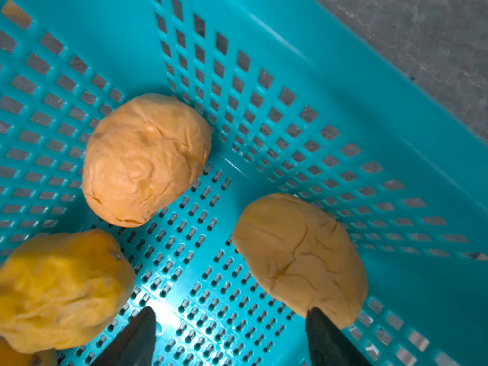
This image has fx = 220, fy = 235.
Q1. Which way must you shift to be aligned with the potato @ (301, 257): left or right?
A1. right

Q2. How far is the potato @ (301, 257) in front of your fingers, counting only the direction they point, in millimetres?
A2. 24 millimeters

